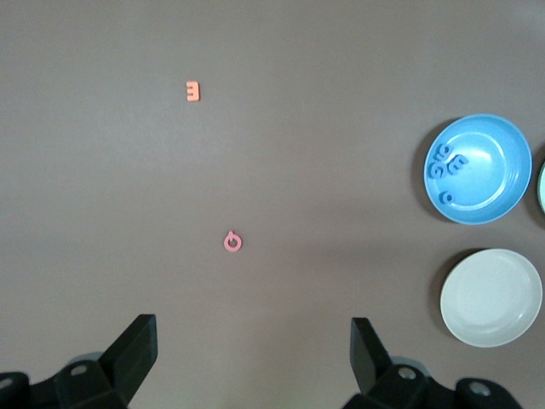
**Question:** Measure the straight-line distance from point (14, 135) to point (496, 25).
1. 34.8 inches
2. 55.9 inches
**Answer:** 1

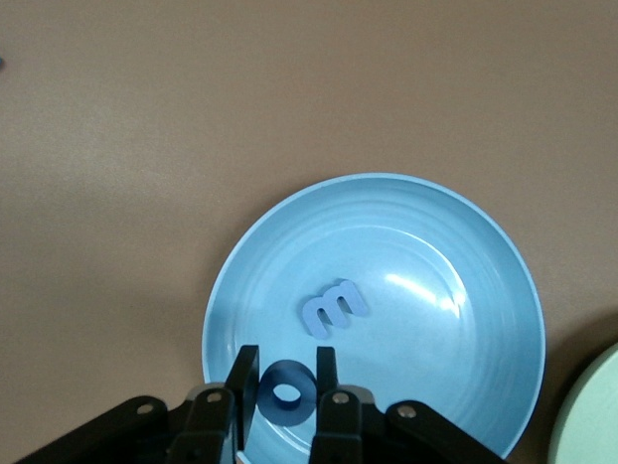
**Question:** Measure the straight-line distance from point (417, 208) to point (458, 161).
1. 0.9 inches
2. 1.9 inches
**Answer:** 2

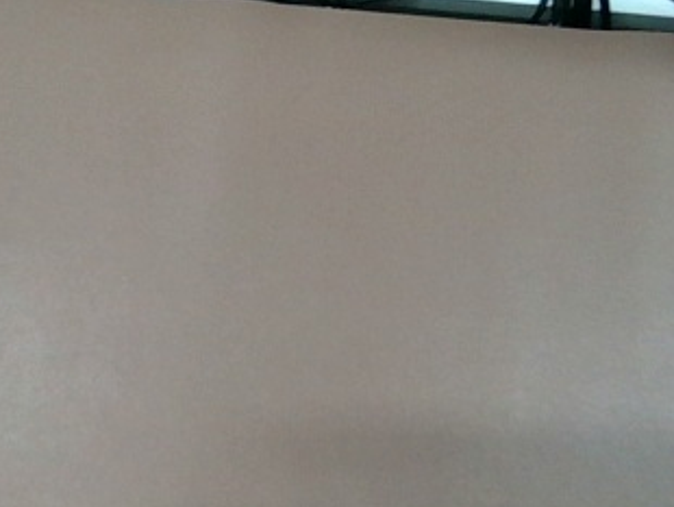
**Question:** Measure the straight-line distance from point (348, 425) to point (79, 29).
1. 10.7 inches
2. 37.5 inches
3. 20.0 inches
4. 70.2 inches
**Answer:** 1

